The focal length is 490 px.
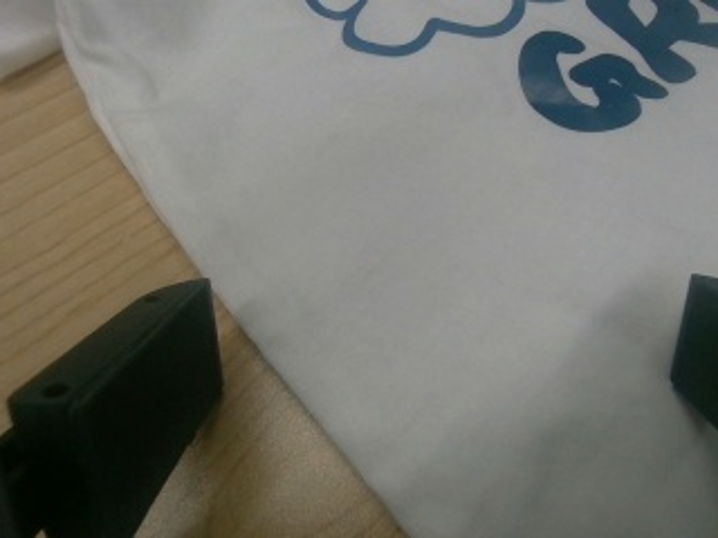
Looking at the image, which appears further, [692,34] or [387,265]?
[692,34]

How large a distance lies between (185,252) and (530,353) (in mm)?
79

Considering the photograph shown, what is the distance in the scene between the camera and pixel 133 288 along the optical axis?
0.363 ft

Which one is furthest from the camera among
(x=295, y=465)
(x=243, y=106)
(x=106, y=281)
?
(x=243, y=106)

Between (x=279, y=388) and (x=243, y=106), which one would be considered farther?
(x=243, y=106)

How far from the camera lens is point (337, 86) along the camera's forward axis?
0.442ft

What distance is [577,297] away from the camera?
0.102 meters

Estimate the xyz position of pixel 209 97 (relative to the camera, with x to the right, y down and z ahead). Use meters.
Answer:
(-0.040, -0.047, 0.136)

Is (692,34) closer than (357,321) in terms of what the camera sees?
No

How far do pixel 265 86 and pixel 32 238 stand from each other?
69 millimetres

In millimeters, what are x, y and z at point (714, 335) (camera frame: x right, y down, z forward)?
(57, 11, 74)

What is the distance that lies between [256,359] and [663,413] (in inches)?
3.01

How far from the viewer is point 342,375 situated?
0.323 feet

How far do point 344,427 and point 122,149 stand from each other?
91 mm

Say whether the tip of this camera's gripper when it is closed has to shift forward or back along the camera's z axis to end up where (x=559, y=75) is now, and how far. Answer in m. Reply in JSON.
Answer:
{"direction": "forward", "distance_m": 0.020}

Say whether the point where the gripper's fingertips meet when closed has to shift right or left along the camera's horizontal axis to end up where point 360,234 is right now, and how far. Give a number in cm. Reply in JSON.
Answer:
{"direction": "left", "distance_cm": 1.8}

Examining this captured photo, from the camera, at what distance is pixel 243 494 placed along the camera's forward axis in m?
0.090

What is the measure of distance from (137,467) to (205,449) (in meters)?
0.028

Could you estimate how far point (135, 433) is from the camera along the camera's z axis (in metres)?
0.066

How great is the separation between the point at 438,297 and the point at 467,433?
29mm

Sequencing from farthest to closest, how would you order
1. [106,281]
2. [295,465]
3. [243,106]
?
1. [243,106]
2. [106,281]
3. [295,465]

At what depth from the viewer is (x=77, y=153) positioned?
13.0cm

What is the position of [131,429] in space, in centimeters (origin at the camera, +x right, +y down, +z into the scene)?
(-3.0, 2.1, 6.6)

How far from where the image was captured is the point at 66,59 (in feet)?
0.480

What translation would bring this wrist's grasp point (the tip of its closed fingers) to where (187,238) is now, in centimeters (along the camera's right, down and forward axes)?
(-5.8, -1.4, 0.3)

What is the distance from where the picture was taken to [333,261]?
11.0 cm

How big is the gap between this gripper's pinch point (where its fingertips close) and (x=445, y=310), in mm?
10
